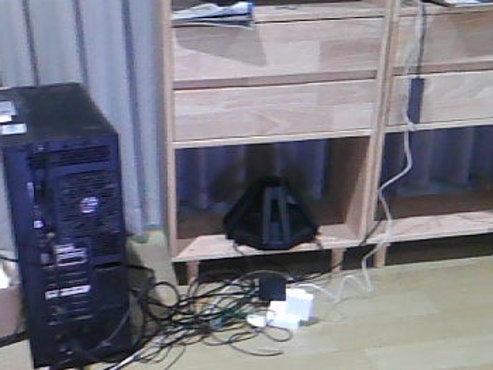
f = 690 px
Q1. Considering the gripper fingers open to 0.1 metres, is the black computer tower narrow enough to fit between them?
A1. No

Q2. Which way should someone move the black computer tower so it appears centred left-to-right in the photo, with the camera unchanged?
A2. Right

